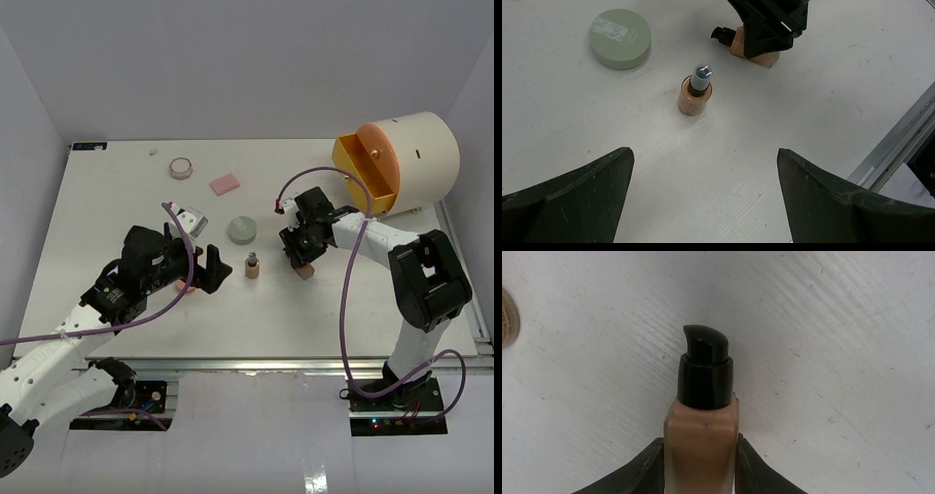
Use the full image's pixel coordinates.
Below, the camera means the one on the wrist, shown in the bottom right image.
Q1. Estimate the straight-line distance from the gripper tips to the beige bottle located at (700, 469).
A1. 1.8 cm

